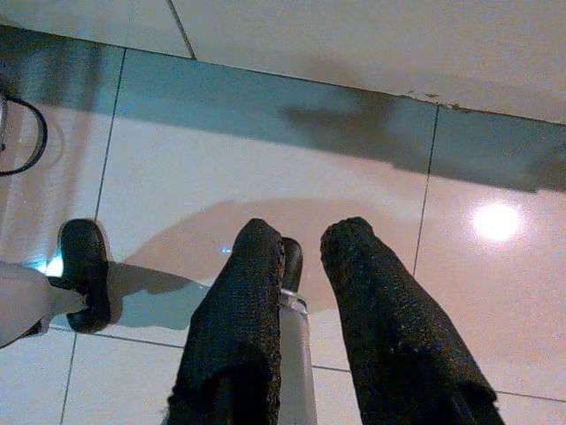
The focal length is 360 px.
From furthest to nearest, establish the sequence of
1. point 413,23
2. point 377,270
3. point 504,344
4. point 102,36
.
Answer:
point 504,344
point 102,36
point 413,23
point 377,270

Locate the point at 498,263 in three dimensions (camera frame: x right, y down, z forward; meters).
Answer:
(0.371, 0.098, 0.604)

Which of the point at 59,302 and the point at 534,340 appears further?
the point at 534,340

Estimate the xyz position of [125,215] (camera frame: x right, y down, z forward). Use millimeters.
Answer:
(-266, 16, 605)

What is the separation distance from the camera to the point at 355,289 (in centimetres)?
7.7

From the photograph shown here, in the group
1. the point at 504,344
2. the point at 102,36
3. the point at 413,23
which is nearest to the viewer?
the point at 413,23

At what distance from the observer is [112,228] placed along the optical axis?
0.60 m

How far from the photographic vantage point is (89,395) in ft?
1.96

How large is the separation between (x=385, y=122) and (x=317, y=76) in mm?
163

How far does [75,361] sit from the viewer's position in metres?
0.60

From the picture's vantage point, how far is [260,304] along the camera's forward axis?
64mm

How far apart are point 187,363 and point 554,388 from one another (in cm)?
77.2

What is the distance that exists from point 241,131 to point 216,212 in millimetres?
145

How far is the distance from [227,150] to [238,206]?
0.317 feet

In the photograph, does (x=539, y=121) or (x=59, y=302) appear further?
(x=539, y=121)

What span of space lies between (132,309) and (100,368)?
0.373 ft

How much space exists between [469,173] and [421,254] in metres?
0.16

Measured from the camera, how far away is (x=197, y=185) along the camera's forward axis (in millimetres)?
607

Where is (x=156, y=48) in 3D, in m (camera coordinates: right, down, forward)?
(-0.181, -0.227, 0.513)

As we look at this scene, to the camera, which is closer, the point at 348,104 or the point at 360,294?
the point at 360,294

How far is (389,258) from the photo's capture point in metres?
0.08

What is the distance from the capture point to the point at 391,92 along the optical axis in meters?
0.53

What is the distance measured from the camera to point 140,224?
23.81 inches
